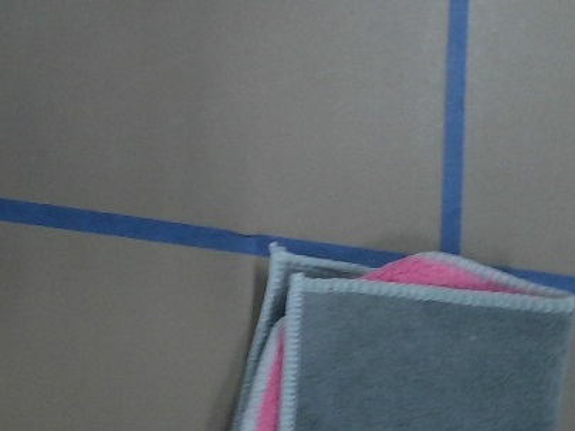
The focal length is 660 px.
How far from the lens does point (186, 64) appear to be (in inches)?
12.36

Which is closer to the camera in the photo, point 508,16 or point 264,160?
point 264,160

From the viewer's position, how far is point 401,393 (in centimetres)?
28.4

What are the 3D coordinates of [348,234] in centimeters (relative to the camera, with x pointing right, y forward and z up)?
(2.9, 30.9, -0.9)

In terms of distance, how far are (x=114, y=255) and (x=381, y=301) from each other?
121 millimetres

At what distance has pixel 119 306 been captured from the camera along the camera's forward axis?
0.953ft

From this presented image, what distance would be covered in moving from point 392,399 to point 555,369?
0.246 feet

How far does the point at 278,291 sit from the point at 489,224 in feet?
0.35

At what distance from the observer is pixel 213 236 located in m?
0.30

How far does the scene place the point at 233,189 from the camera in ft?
1.00

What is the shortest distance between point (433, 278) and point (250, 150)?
0.337ft

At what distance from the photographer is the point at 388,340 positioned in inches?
11.29

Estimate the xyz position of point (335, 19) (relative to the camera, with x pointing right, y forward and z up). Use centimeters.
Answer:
(2.4, 32.8, 9.7)

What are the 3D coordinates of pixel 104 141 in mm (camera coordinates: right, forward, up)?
(-84, 302, 34)

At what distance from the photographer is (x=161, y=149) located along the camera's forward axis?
1.001ft

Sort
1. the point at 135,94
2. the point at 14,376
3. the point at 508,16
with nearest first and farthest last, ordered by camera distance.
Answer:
the point at 14,376 → the point at 135,94 → the point at 508,16

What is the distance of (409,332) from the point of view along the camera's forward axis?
11.35 inches

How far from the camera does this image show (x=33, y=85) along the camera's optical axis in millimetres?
302

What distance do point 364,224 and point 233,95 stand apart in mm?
87

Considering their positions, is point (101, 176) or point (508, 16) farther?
point (508, 16)

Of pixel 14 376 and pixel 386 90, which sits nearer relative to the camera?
pixel 14 376

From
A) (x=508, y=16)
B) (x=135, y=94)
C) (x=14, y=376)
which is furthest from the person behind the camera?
(x=508, y=16)

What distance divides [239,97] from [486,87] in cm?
12.3
